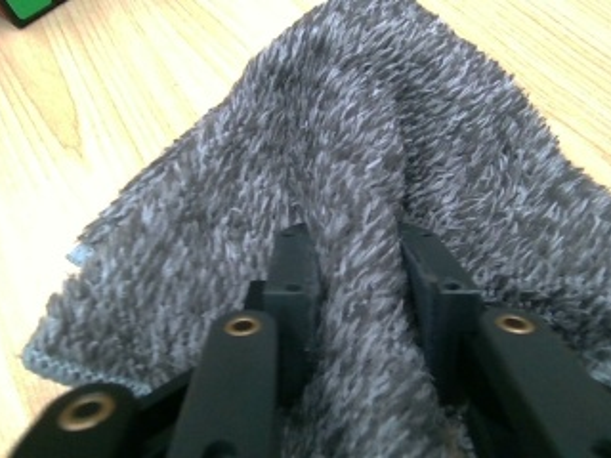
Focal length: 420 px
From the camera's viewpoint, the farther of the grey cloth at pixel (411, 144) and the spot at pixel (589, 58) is the spot at pixel (589, 58).
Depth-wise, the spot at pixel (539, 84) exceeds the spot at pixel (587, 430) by 98 millimetres.
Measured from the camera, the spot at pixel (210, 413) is 51 millimetres away.
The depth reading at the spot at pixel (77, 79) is 148 millimetres.
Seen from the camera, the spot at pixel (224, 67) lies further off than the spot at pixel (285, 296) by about 77 millimetres.
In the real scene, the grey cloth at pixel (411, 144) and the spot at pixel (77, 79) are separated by 120 millimetres, point to point.
